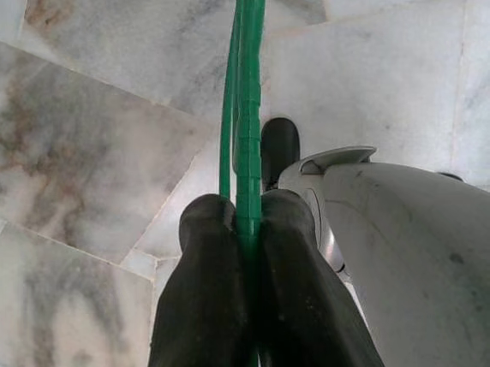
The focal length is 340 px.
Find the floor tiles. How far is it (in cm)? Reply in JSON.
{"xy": [52, 139], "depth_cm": 63.7}
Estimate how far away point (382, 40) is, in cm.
55.2
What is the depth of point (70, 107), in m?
0.622
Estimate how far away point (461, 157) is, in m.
0.584
